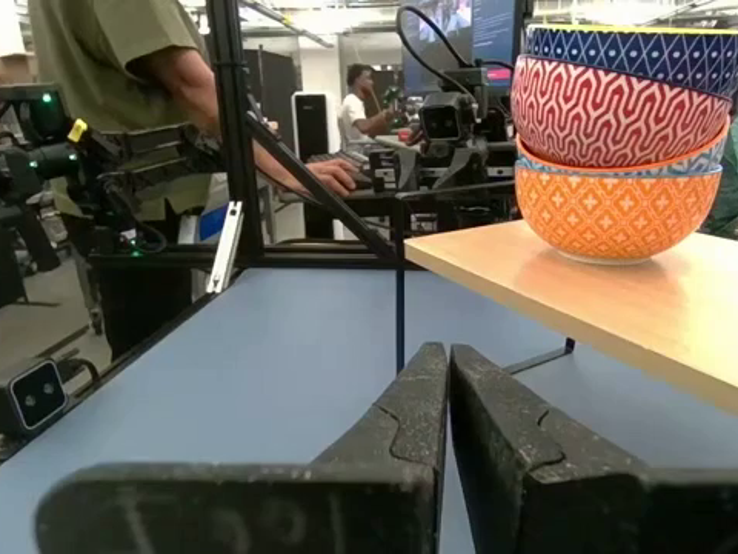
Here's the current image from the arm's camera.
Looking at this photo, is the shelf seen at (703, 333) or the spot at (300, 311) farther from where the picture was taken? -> the spot at (300, 311)
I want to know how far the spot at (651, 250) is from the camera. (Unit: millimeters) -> 288 mm
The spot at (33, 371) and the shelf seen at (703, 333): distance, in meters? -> 0.472 m
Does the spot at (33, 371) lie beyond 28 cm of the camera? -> yes
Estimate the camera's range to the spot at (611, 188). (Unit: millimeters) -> 268 mm
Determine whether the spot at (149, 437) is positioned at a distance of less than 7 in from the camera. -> no
